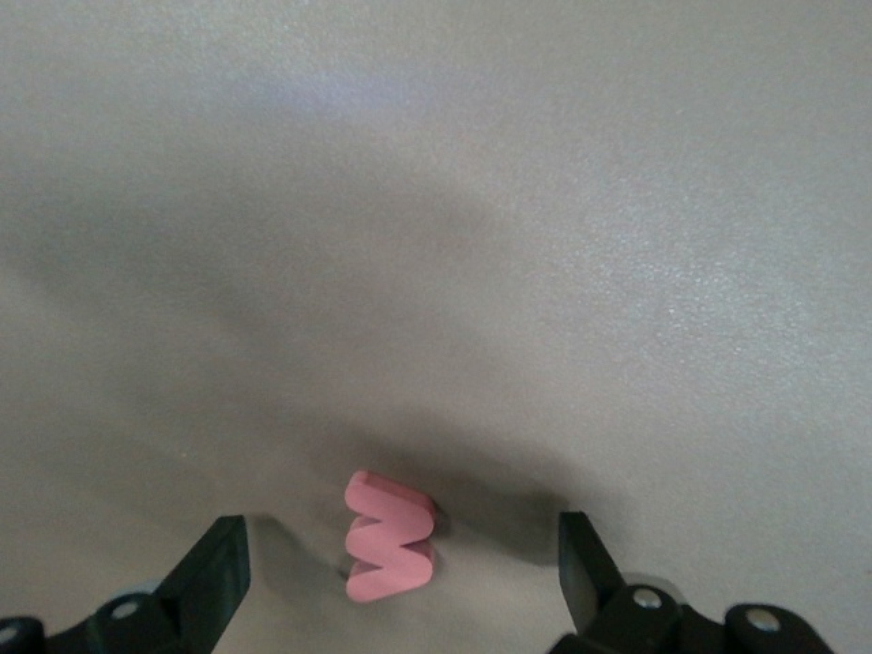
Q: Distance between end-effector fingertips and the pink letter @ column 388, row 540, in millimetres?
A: 21
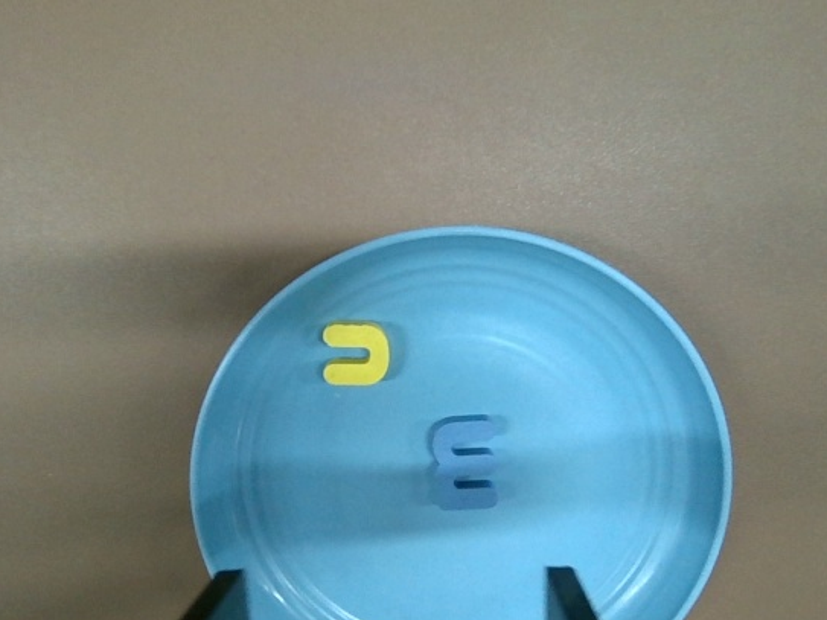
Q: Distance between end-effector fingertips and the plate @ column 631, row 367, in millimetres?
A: 116
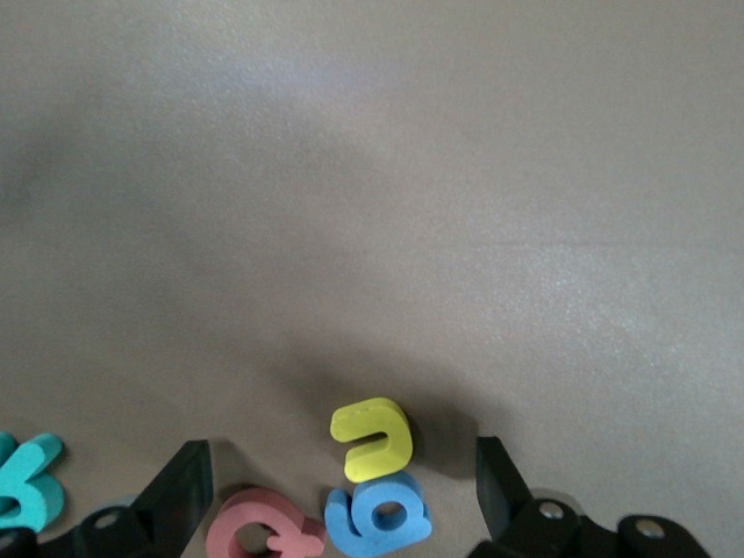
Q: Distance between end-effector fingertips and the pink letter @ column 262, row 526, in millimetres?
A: 39
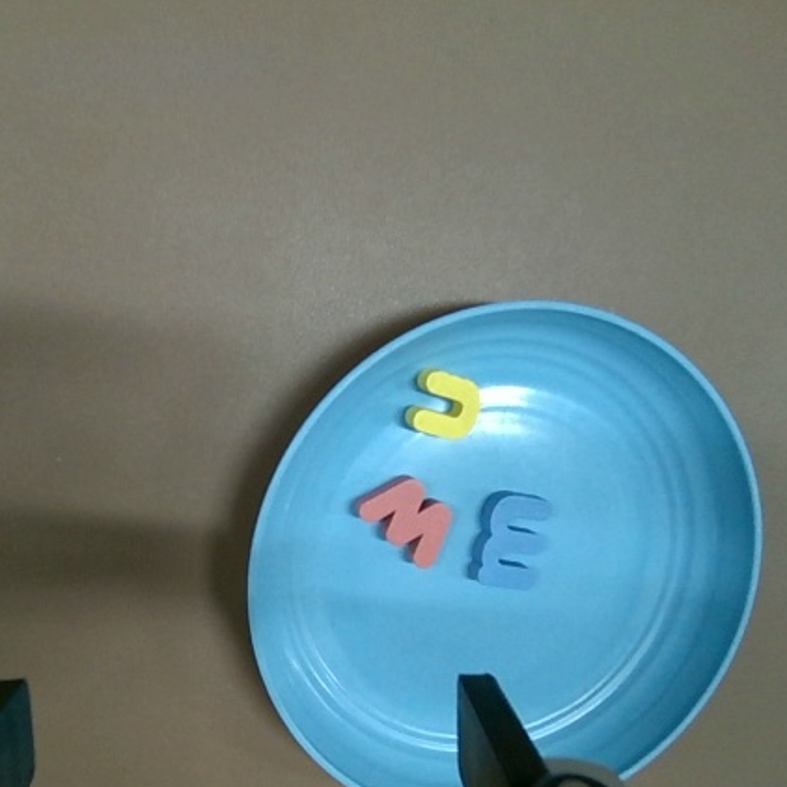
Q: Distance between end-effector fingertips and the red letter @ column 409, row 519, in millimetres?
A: 117
